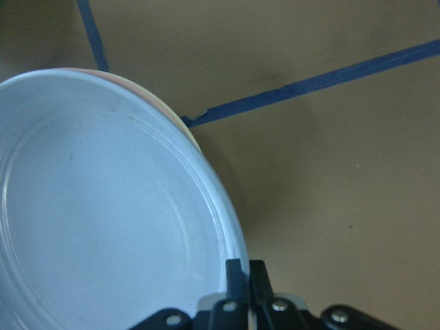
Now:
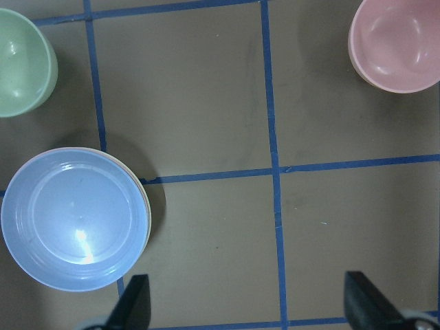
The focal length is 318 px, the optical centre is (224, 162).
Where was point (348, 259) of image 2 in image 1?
out of view
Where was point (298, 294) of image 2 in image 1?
out of view
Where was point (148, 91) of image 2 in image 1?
out of view
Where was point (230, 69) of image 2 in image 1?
out of view
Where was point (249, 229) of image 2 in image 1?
[415, 177]
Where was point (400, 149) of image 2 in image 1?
out of view
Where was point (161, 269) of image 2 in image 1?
hidden
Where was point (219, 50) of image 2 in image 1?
out of view
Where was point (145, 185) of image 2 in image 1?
[192, 127]
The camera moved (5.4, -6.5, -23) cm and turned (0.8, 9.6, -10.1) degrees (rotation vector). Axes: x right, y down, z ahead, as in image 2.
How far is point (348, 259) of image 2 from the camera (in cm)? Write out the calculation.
Same point in image 1: out of view, so can't triangulate
Depth by eye ≈ 47.3 cm
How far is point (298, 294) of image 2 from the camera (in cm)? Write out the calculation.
Same point in image 1: out of view, so can't triangulate
Depth by eye ≈ 48.2 cm
